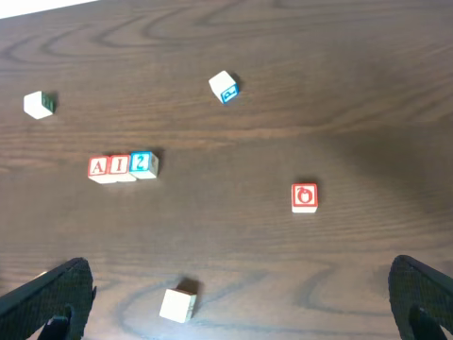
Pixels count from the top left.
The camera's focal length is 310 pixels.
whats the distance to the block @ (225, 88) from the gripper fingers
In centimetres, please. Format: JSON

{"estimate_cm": 38.7}

